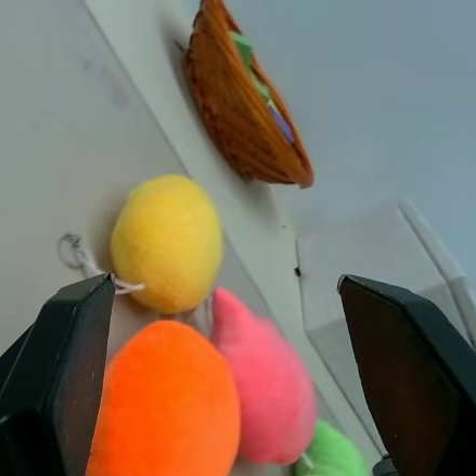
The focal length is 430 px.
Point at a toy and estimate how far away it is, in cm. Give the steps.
Position in the image: (272, 378)
Endpoints: (249, 311), (287, 463)
Span in the image = √((287 − 249)² + (463 − 311)²) = 157 px
Actual span ≈ 8.6 cm
Distance = focal length × actual span / span in the image = 430 × 8.6 / 157 = 23.6 cm
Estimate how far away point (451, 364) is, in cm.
6.4
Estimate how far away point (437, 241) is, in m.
0.50
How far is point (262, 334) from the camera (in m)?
0.24
